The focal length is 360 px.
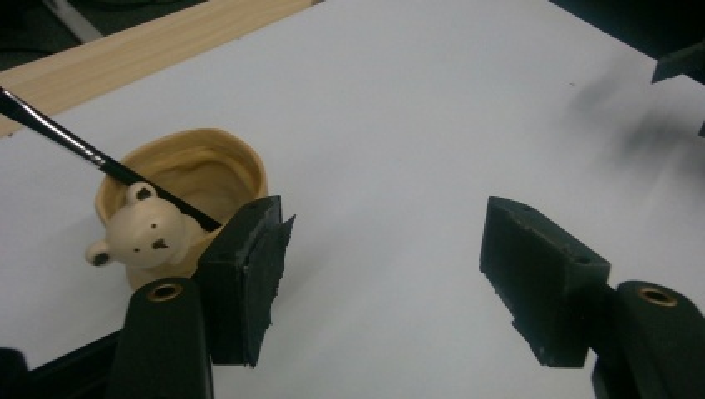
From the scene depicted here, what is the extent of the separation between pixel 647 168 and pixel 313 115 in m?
0.330

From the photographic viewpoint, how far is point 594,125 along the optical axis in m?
0.373

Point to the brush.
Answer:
[90, 158]

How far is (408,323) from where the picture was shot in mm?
236

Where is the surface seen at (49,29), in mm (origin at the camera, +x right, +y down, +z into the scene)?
(-1018, -572, 1201)

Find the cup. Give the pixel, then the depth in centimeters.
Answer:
(226, 180), 21.9 centimeters

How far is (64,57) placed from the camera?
0.333 meters

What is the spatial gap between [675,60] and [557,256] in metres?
0.357

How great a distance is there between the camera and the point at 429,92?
1.175ft

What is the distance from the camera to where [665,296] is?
6.4cm

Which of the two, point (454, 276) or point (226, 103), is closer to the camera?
point (454, 276)

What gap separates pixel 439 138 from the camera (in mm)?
327

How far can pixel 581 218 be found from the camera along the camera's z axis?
306mm

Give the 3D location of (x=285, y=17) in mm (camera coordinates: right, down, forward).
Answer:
(-72, -195, 384)

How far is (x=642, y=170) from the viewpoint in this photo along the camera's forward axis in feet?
1.149

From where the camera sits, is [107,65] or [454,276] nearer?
[454,276]

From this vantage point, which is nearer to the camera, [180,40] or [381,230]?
[381,230]

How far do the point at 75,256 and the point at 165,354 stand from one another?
0.225 metres

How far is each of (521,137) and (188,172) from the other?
294mm
